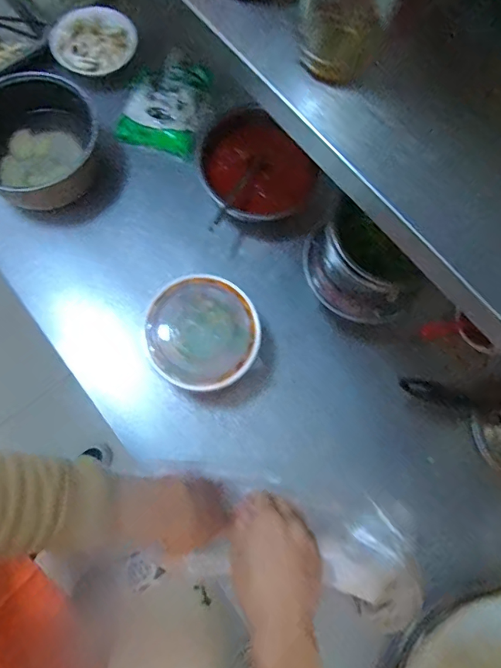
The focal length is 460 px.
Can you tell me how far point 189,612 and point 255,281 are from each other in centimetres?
103.1

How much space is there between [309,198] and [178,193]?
8.31 inches

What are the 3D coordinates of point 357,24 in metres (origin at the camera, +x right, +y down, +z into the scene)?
(0.086, -0.250, 0.361)

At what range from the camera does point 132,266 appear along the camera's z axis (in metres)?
0.727

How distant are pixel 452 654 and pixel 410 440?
25.3 cm

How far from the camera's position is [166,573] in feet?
4.248

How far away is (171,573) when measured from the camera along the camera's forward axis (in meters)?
1.301

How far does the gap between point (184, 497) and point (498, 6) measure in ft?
1.782

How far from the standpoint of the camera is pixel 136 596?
127.5cm

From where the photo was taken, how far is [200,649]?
1319 mm

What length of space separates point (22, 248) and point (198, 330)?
0.341m

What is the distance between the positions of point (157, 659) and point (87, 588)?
282 mm

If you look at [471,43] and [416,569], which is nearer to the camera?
[471,43]

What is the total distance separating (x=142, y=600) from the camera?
1279 millimetres

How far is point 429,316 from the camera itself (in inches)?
28.00

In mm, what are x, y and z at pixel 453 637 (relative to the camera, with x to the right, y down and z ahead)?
(247, 371, 625)

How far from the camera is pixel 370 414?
0.734 metres

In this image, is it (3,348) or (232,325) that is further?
(3,348)

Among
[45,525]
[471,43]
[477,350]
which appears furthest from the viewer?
[477,350]

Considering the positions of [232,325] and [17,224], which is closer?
[232,325]

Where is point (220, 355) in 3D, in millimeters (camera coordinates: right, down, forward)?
(-41, 26, 607)

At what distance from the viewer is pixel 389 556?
0.482 metres

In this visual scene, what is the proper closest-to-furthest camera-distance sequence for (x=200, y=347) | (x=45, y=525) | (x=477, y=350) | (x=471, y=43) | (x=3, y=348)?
1. (x=45, y=525)
2. (x=471, y=43)
3. (x=200, y=347)
4. (x=477, y=350)
5. (x=3, y=348)
